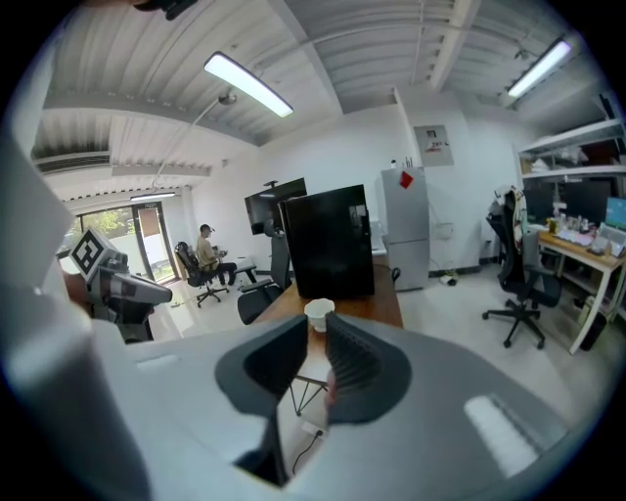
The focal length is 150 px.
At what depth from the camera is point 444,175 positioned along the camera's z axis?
1451mm

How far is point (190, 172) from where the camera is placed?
2704 mm

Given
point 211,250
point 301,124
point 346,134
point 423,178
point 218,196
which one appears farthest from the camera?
point 218,196

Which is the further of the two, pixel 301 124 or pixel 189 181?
pixel 189 181

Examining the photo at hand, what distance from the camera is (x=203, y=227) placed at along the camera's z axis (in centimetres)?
244.7

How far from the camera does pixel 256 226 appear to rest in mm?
2587

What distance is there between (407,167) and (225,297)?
3571 millimetres

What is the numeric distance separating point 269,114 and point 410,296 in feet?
10.84

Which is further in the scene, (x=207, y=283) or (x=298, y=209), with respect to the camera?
(x=207, y=283)

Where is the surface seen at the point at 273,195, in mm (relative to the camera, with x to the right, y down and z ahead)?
(-678, -821, 2274)

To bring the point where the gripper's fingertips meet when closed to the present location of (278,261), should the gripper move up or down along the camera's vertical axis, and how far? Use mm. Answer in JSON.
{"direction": "down", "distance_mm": 103}

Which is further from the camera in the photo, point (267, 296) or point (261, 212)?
point (261, 212)

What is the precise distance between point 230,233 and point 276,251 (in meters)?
2.55

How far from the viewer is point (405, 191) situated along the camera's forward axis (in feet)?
4.62

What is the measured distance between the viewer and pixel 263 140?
8.059 feet

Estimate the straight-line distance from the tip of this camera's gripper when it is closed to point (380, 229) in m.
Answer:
1.24

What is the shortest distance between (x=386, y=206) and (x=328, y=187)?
104.3 centimetres

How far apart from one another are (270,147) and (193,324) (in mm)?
3383

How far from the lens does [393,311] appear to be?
1.621 feet

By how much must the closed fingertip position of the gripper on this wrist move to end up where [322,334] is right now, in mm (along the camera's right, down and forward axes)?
(32, 256, 361)

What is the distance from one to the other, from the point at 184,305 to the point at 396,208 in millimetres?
4063

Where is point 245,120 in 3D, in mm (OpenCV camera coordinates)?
(-1144, -2040, 1836)

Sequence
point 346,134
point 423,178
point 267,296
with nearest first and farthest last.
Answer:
1. point 267,296
2. point 423,178
3. point 346,134

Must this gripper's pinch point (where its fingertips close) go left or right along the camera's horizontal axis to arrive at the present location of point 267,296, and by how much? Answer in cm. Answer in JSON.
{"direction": "left", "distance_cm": 35.8}

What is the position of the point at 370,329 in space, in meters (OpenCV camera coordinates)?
(0.035, 0.053, 0.082)

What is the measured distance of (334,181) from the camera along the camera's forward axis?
7.105ft

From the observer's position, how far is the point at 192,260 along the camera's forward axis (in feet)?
7.23
